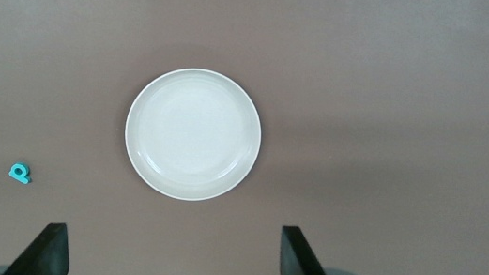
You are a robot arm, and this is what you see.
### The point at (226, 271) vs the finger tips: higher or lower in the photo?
lower

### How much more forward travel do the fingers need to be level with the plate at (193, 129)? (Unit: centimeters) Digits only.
38.4

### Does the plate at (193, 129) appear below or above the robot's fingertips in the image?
above

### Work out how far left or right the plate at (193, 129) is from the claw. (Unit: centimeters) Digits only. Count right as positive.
+0.3

